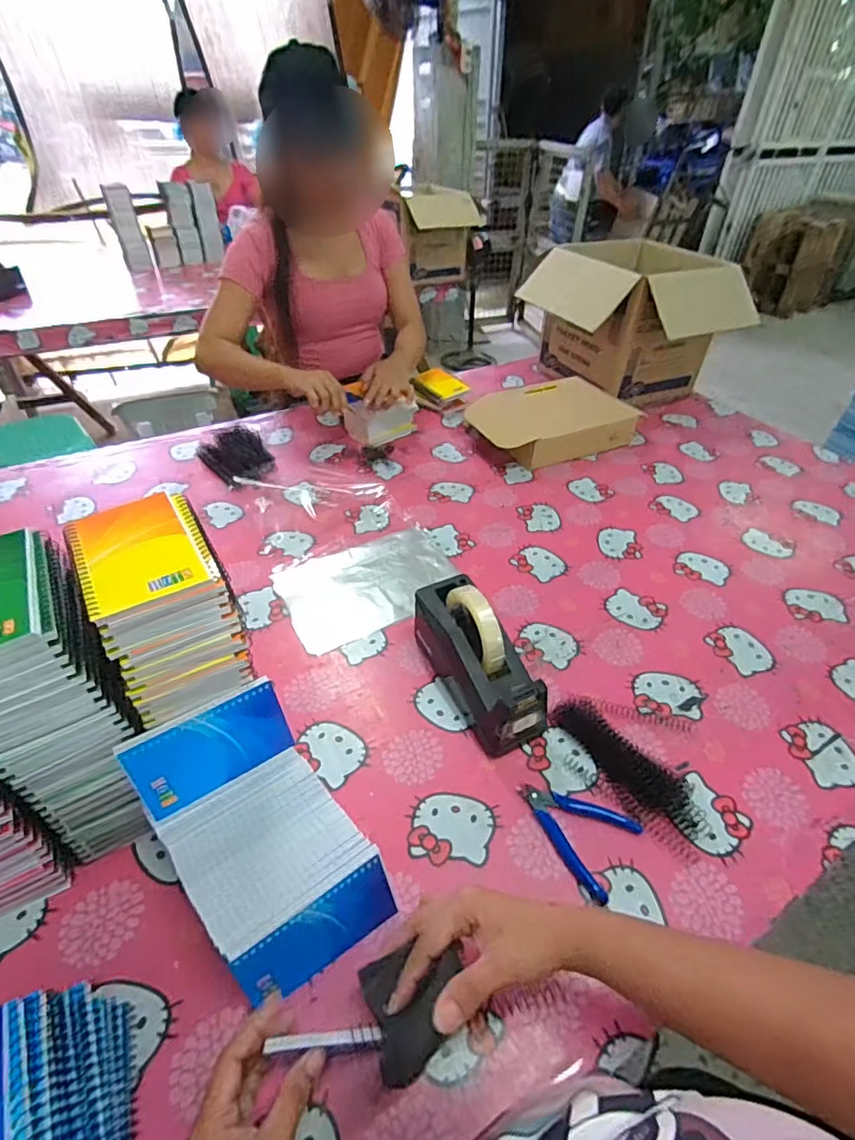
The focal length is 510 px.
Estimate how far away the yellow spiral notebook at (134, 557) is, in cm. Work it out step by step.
Edge pixels: (76, 573), (203, 531)
Actual size across the view ≈ 10.6 cm
Size in the image = √((203 − 76)² + (573 − 531)²) = 134 px
Distance = focal length × actual size ÷ size in the image = 510 × 10.6 ÷ 134 = 40.3 cm
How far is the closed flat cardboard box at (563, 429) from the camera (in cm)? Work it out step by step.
Edge pixels: (480, 437), (632, 407)
Actual size across the view ≈ 33.2 cm
Size in the image = √((632 − 480)² + (437 − 407)²) = 155 px
Distance = focal length × actual size ÷ size in the image = 510 × 33.2 ÷ 155 = 109.2 cm
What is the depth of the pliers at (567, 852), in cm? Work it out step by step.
Edge pixels: (529, 786), (634, 835)
Actual size across the view ≈ 11.8 cm
Size in the image = √((634 − 529)² + (835 − 786)²) = 116 px
Distance = focal length × actual size ÷ size in the image = 510 × 11.8 ÷ 116 = 51.9 cm
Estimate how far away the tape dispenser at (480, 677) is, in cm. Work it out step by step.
Edge pixels: (429, 584), (530, 742)
Actual size across the view ≈ 22.3 cm
Size in the image = √((530 − 429)² + (742 − 584)²) = 188 px
Distance = focal length × actual size ÷ size in the image = 510 × 22.3 ÷ 188 = 60.5 cm
